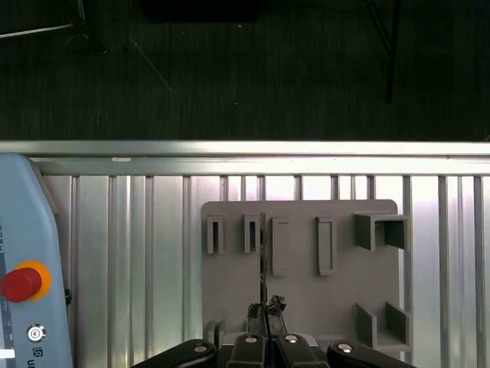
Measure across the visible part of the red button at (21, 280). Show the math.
Actual span ≈ 2.8 cm
Edges: (21, 268), (21, 300)
Span in pixels = 300 − 268 = 32 px
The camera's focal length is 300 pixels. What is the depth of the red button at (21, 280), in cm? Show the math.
Depth = focal length × actual span / span in pixels = 300 × 2.8 / 32 = 26.2 cm
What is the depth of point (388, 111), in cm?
116.0
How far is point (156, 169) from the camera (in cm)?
32.2
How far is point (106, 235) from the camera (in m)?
0.318
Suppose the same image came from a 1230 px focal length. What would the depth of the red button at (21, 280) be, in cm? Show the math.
Depth = focal length × actual span / span in pixels = 1230 × 2.8 / 32 = 107.6 cm
